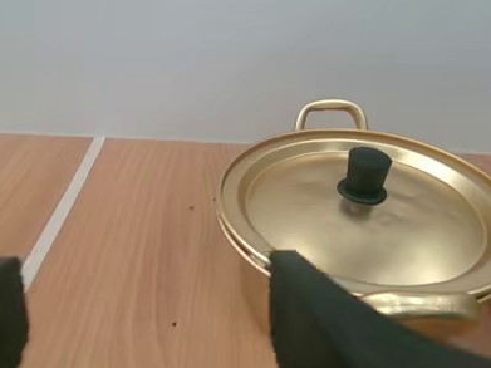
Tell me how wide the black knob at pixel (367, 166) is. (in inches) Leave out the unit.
0.8
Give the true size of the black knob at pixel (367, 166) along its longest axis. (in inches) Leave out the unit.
1.2
